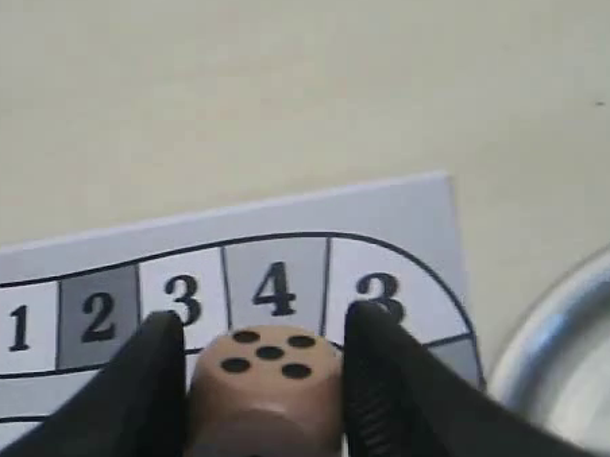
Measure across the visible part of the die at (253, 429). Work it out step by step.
Physical size ≈ 1.7 cm
Edge pixels: (189, 429), (342, 429)
Size in the image = 342 - 189 = 153 px
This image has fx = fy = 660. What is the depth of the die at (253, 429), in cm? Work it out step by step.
Depth = focal length × physical size / size in the image = 660 × 1.7 / 153 = 7.3 cm
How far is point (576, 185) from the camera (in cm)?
25.4
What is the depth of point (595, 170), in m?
0.25
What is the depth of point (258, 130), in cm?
31.6
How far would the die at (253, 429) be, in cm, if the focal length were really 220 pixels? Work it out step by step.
Depth = focal length × physical size / size in the image = 220 × 1.7 / 153 = 2.4 cm
